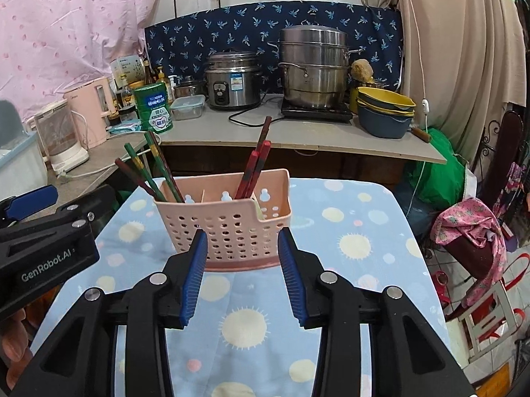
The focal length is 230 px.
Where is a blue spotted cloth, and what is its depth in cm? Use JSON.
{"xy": [181, 44], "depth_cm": 110.0}
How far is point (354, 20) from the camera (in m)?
0.82
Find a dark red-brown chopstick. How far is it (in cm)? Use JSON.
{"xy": [266, 146], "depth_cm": 20.8}
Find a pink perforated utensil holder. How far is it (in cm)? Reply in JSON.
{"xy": [241, 242], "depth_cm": 31.6}
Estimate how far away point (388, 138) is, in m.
0.68
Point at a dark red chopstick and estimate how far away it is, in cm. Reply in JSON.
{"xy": [244, 184], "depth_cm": 25.6}
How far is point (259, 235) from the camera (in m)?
0.31
